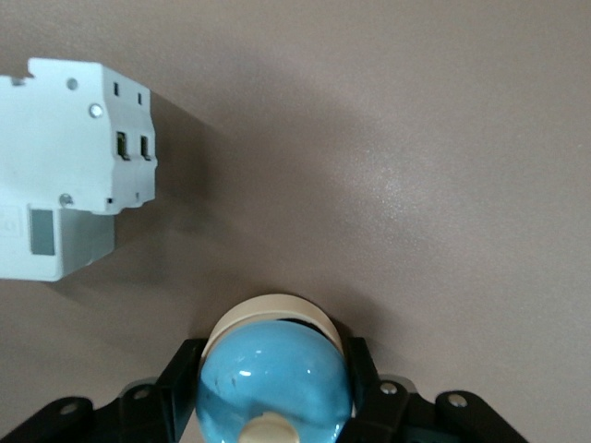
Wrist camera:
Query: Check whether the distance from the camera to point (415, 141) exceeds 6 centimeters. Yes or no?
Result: Yes
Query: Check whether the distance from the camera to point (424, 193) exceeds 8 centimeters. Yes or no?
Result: Yes
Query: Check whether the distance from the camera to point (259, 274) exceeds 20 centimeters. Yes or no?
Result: No
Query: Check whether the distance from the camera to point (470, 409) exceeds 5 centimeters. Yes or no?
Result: Yes
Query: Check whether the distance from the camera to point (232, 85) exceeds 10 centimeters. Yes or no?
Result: Yes
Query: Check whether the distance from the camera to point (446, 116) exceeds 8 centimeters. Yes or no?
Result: Yes
